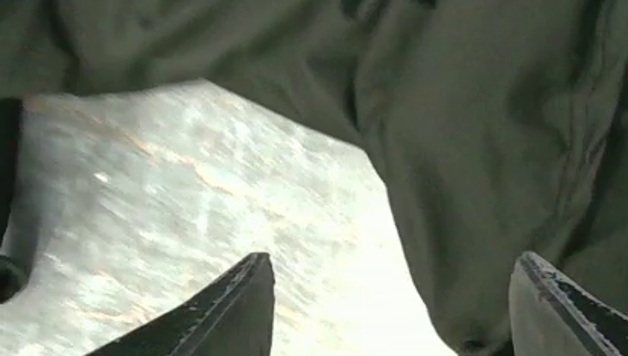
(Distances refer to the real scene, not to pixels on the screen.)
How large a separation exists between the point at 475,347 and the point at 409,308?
4.8cm

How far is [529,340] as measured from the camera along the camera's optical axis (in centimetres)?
12.0

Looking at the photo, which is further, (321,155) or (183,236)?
(183,236)

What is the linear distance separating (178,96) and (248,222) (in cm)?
8.1

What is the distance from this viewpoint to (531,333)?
4.65 inches

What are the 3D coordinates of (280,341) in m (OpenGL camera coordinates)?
(-0.015, -0.079, -0.321)

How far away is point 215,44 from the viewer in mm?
301

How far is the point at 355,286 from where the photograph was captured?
0.977 feet

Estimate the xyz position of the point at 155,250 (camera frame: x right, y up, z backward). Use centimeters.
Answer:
(-8.4, -4.0, -37.0)

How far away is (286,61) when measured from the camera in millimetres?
289

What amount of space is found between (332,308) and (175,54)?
0.140m

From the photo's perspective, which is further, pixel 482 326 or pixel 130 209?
pixel 130 209

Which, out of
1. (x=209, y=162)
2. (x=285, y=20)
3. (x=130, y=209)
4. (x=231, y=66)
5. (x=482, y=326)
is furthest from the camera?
(x=130, y=209)

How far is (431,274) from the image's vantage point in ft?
0.793

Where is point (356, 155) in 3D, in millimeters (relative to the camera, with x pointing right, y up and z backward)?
(20, 10, -297)

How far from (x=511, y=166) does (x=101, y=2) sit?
22.8cm

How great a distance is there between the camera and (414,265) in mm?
249

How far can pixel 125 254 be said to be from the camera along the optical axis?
1.258 feet

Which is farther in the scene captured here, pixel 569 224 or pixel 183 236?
pixel 183 236

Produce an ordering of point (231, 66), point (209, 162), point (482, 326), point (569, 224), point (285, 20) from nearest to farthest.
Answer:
point (569, 224) → point (482, 326) → point (285, 20) → point (231, 66) → point (209, 162)

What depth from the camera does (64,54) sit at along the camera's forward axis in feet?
1.220

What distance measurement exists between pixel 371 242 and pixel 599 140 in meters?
0.114

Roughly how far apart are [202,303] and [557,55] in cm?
16.0
